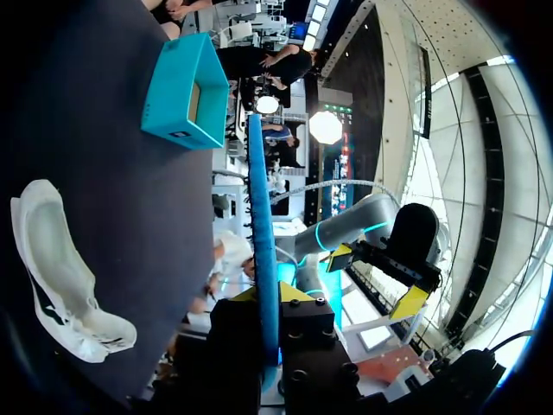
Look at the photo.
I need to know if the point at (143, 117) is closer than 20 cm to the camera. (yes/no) No
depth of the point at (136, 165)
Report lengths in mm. Approx. 339 mm
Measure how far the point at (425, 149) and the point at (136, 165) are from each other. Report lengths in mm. Approx. 5867 mm
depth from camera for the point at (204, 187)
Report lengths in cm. Approx. 87 cm
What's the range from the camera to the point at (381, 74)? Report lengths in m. Approx. 4.07 m
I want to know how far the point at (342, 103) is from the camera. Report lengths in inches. Approx. 233 in
